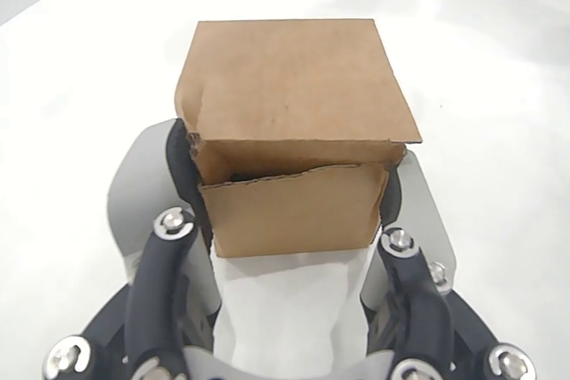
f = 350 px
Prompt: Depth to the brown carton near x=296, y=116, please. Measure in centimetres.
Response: 11.4 centimetres

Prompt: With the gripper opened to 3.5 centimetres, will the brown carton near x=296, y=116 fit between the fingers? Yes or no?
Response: no

